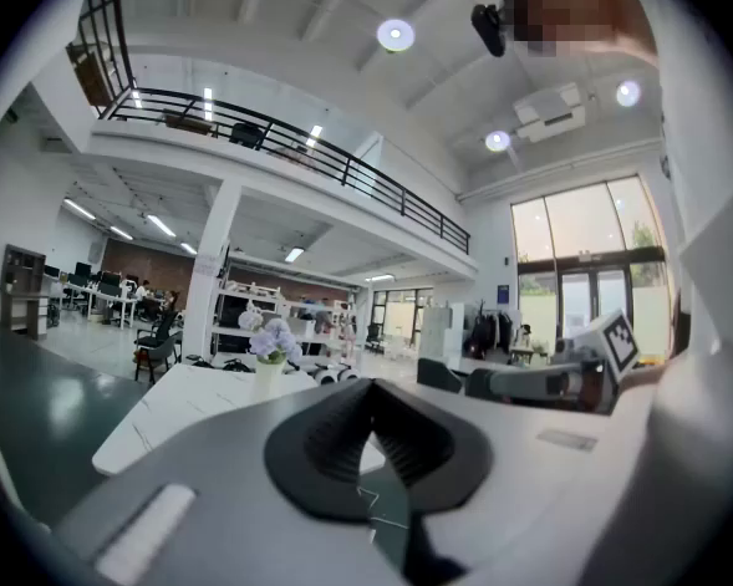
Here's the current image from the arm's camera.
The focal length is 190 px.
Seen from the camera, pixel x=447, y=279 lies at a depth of 5334 millimetres.
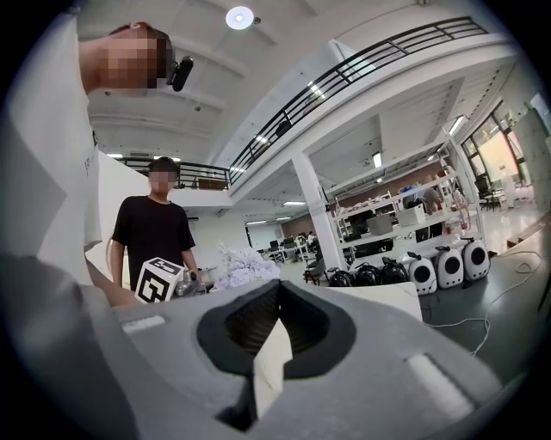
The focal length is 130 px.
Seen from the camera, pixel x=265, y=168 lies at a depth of 2573 millimetres.
